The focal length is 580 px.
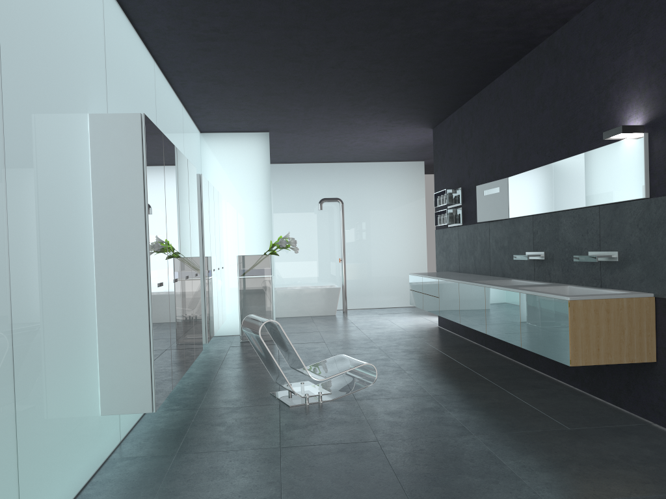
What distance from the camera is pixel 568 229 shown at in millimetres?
6014

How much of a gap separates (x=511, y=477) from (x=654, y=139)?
291 centimetres

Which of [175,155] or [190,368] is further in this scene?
[190,368]

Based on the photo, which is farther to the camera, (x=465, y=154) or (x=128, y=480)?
(x=465, y=154)

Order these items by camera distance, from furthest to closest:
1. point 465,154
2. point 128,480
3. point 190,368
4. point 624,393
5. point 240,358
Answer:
point 465,154, point 240,358, point 190,368, point 624,393, point 128,480

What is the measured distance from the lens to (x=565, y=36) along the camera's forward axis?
5.97 meters

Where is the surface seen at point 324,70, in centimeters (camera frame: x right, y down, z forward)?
(-11, -241, 724)

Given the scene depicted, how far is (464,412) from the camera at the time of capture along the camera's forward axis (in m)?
5.25

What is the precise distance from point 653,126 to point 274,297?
7.39 meters

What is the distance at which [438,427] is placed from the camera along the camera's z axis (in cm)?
486

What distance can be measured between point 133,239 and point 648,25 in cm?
440

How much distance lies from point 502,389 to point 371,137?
6.85 metres

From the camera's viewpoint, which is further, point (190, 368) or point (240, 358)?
point (240, 358)

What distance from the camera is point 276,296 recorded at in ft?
44.1

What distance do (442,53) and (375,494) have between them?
5.13 metres

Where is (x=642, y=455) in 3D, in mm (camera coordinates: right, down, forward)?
(2188, 1368, 4080)

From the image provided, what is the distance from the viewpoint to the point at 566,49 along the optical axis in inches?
234

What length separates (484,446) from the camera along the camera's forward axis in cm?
435

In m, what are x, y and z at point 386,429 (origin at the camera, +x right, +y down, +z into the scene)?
(0.45, 1.41, 4.85)

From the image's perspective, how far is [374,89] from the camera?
8192 mm

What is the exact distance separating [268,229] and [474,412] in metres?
6.36

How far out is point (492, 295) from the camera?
623 centimetres

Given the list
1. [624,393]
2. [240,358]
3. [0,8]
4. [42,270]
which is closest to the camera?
[0,8]
